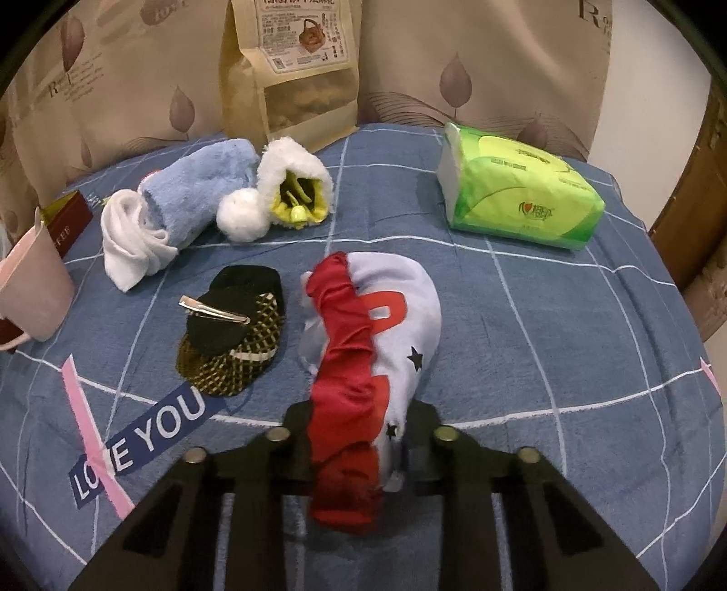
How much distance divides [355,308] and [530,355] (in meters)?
0.106

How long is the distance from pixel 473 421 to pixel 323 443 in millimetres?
75

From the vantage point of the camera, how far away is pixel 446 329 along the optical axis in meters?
0.145

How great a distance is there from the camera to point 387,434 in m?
0.081

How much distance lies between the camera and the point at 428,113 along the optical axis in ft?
1.142

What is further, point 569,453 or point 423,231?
point 423,231

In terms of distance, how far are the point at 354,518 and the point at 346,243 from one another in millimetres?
151

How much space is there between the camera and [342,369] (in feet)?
0.294

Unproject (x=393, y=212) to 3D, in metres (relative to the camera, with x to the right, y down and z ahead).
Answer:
(0.023, -0.072, 0.199)

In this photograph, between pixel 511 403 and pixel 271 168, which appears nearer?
pixel 511 403

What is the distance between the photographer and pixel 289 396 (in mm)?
118

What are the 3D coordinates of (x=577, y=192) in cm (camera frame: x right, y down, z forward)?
(17.0, -9.2, 15.9)

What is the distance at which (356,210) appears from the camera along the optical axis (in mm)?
198

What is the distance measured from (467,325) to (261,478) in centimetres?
12.6

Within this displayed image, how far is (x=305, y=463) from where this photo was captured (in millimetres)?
70

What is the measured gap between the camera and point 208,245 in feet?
0.568

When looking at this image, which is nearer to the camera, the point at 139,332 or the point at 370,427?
the point at 370,427
